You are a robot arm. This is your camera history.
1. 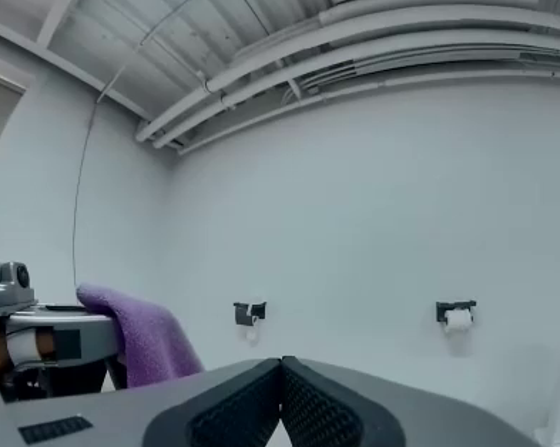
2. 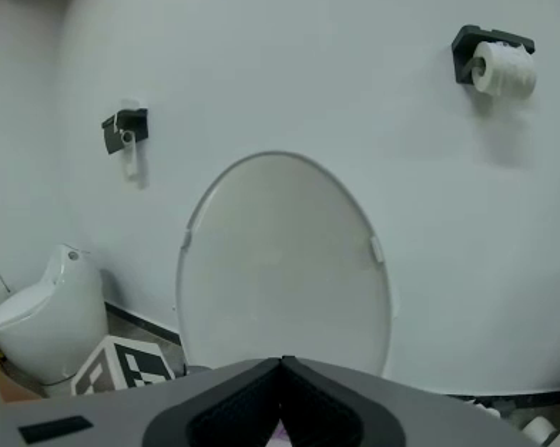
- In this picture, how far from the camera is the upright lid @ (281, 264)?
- 0.29 metres from the camera.
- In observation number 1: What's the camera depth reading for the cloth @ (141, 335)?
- 0.11 metres.
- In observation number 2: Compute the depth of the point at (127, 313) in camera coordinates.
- About 1.10 metres from the camera.
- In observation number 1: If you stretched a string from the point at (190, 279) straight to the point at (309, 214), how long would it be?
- Close to 1.05 metres.
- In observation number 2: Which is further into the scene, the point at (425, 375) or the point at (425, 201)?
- That would be the point at (425, 375).
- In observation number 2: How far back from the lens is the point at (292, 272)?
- Estimated at 0.28 metres.
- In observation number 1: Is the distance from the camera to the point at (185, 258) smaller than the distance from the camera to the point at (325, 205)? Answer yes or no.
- no
